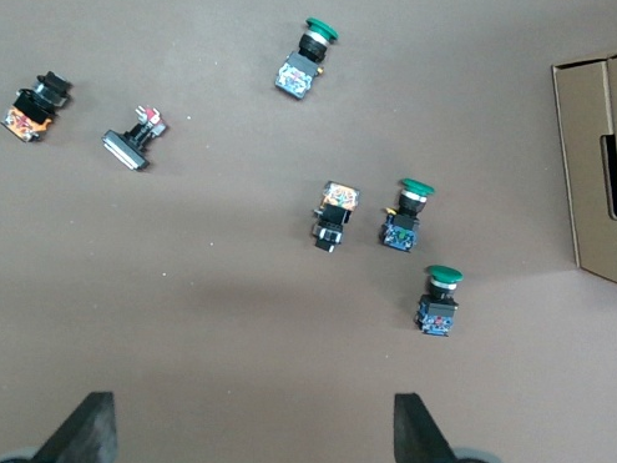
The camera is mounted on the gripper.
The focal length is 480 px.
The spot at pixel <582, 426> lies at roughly 64.8 centimetres from the camera.
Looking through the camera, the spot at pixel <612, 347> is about 62.8 centimetres away.
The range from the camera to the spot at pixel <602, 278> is 60.8 centimetres.
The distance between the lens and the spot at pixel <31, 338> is 56.0 centimetres.
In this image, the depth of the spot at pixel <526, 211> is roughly 58.2 centimetres.
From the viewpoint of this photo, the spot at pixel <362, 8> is 52.0 centimetres away.
